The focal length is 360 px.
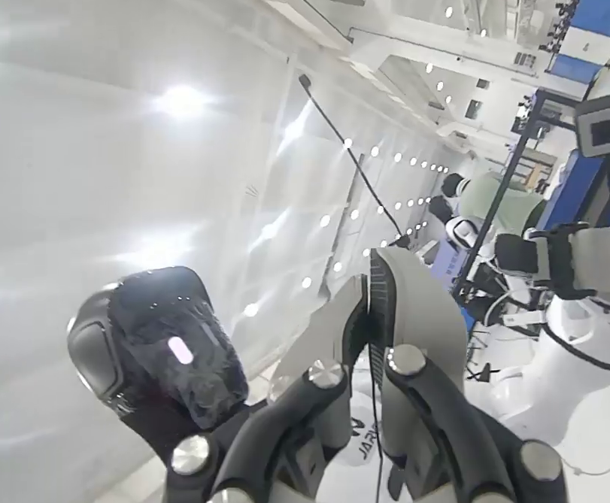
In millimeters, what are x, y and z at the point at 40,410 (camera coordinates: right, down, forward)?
(-2815, 1684, 3935)

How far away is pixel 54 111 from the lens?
3369 millimetres

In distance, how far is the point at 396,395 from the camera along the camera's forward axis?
8.4cm

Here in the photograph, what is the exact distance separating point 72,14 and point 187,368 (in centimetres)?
396.9

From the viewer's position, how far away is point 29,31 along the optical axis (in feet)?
10.114

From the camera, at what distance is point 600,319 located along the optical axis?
0.970 ft

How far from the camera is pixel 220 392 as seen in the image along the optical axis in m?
0.478

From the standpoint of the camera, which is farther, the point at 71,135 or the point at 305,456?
the point at 71,135

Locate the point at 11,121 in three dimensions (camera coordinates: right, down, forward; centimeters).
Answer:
(-240.0, -107.1, 317.1)

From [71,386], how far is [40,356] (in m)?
0.543

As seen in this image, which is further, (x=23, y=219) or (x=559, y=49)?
(x=559, y=49)

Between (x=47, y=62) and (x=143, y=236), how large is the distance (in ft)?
5.929

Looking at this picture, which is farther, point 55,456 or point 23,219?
point 55,456

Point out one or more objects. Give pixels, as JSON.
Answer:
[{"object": "tie", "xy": [355, 158]}]

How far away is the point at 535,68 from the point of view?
4.783 metres

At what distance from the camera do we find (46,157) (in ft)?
11.211

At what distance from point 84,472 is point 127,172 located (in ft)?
12.274

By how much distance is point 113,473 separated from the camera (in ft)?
15.966
